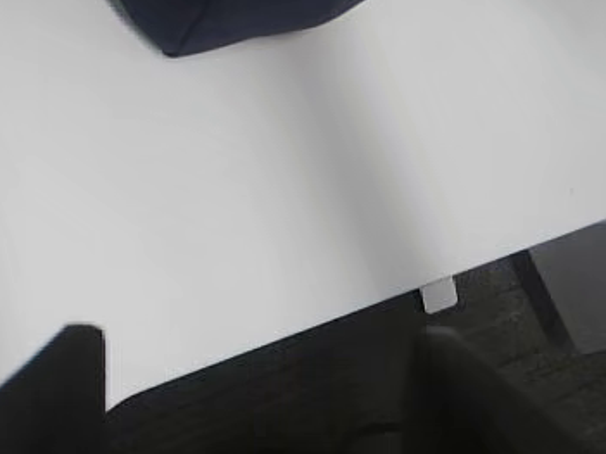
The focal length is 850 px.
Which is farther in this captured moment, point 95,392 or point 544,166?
point 544,166

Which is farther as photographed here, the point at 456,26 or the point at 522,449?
the point at 456,26

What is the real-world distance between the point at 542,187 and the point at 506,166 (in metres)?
0.024

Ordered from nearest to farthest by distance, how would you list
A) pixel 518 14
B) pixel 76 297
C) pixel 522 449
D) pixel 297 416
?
1. pixel 522 449
2. pixel 76 297
3. pixel 518 14
4. pixel 297 416

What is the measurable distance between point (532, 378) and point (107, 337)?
101.0 centimetres

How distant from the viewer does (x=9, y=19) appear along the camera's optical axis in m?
0.392

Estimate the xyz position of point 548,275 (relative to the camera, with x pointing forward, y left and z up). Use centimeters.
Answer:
(129.1, -36.1, -7.0)

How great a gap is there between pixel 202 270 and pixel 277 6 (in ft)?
0.418

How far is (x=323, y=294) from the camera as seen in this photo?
1.358 ft

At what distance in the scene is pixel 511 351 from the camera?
4.180 ft

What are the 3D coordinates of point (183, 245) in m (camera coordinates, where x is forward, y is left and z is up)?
(0.394, 0.056, -0.009)

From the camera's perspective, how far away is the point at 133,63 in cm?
41.1

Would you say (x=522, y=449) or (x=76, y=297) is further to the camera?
(x=76, y=297)

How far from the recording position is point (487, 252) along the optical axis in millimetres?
457

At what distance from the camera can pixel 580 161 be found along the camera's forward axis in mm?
499

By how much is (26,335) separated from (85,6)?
0.540ft

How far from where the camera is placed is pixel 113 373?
14.37 inches

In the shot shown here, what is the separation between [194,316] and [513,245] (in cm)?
18.2

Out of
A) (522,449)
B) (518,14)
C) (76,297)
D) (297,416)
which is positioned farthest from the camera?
(297,416)

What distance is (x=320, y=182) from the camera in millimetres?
431

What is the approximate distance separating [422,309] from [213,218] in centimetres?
87.7

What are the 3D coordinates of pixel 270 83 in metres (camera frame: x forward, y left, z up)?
(0.436, 0.017, 0.074)

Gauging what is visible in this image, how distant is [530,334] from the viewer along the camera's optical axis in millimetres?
1297
